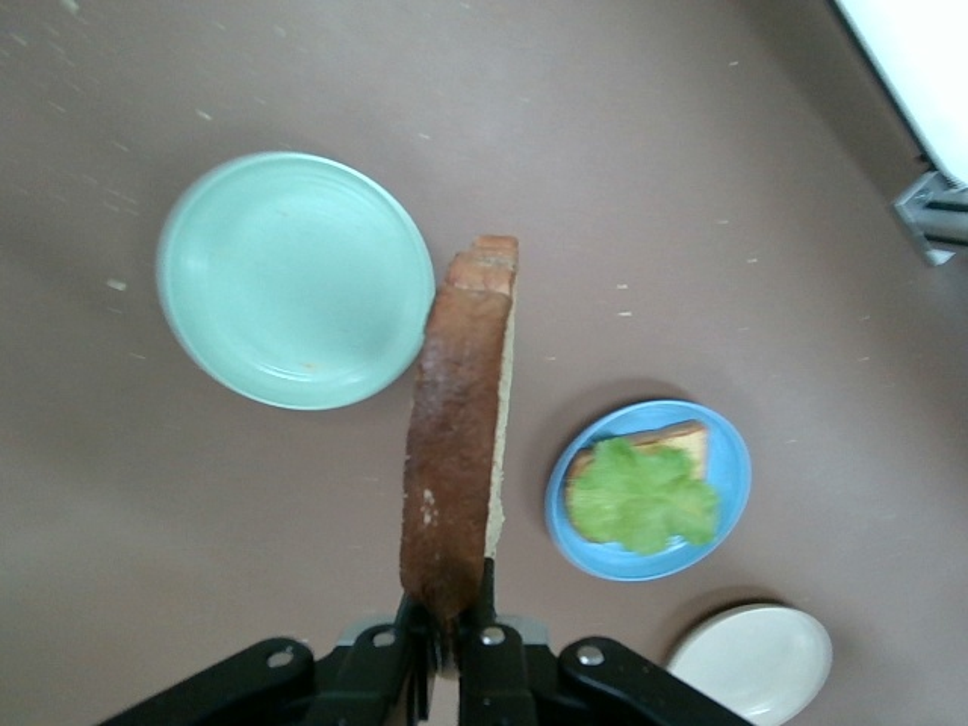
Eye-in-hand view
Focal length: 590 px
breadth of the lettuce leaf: 14.5 centimeters
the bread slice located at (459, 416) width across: 1.8 centimeters
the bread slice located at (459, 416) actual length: 8.5 centimeters
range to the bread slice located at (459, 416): 11.4 centimeters
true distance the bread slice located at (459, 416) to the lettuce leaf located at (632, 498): 46.7 centimeters
